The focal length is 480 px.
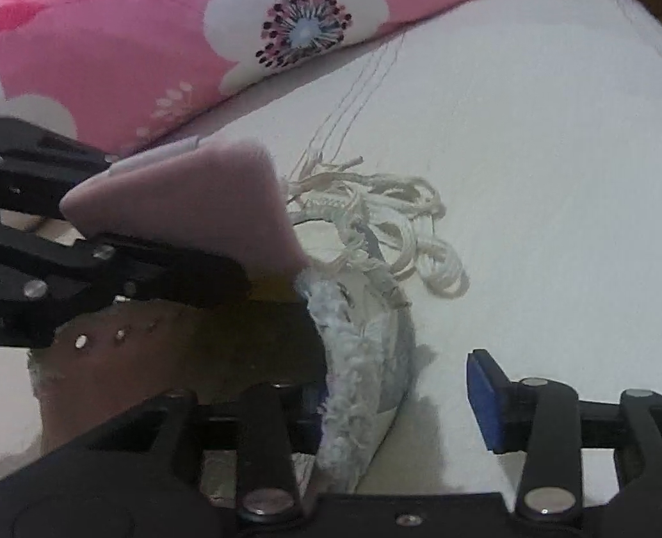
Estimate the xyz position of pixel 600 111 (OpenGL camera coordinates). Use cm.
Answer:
(21.2, 12.6, -32.1)

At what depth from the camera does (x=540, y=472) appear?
0.060 m

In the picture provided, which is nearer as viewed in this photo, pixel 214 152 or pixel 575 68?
pixel 214 152

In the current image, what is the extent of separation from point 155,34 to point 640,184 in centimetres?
49.1

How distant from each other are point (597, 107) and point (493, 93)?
10.5 centimetres

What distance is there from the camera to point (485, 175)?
0.316 metres

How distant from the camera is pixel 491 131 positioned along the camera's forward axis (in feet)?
1.163

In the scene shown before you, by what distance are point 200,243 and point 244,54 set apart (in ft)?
1.490

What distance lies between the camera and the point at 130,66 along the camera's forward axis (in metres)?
0.463

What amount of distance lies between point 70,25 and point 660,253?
56.7 cm

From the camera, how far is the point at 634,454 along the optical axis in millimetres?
64

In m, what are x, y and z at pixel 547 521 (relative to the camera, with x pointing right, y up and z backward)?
(0.027, -0.034, -0.051)

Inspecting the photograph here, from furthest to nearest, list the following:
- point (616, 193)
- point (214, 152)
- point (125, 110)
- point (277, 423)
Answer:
1. point (125, 110)
2. point (616, 193)
3. point (214, 152)
4. point (277, 423)

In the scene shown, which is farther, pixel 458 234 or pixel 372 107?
pixel 372 107

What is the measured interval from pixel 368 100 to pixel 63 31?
35.1cm

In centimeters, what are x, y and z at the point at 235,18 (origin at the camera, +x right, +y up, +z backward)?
(-11.9, 28.2, -48.6)

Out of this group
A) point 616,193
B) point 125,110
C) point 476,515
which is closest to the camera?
point 476,515

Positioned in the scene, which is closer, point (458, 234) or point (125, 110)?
point (458, 234)

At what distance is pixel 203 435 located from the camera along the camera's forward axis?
8.8cm

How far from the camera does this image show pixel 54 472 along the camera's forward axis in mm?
59

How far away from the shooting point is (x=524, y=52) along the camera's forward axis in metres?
0.447

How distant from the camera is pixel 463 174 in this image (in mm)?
324

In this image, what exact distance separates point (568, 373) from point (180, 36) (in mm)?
500
